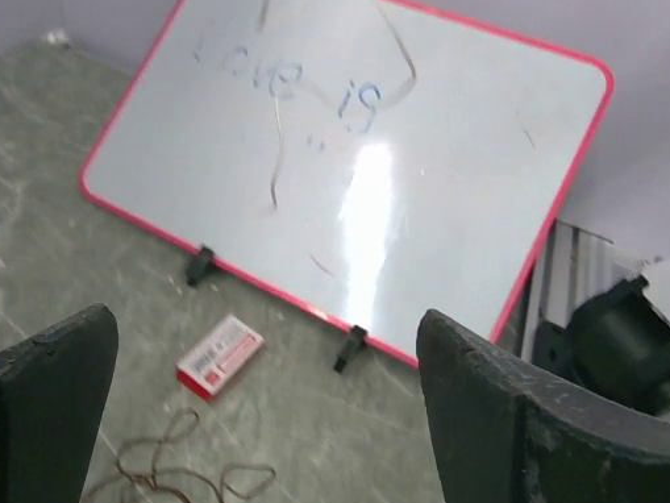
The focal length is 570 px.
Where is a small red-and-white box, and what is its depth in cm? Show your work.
Position in the image: (213, 361)
Edge pixels: (189, 387), (246, 326)
Size in the image = √((246 - 189)² + (387 - 326)²) = 83 px
Physical size ≈ 7.1 cm
Distance = focal length · physical size / size in the image = 570 · 7.1 / 83 = 48.8 cm
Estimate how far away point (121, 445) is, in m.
0.405
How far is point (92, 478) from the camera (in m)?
0.385
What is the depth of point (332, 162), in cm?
50.9
